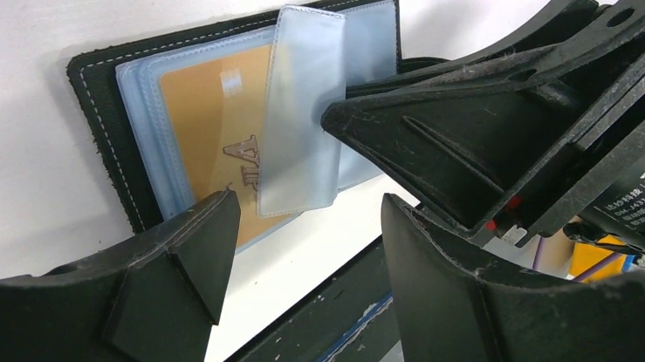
Considering the card holder at (92, 78) and the gold credit card at (213, 91), the one nearest the gripper tips turns out to be the gold credit card.
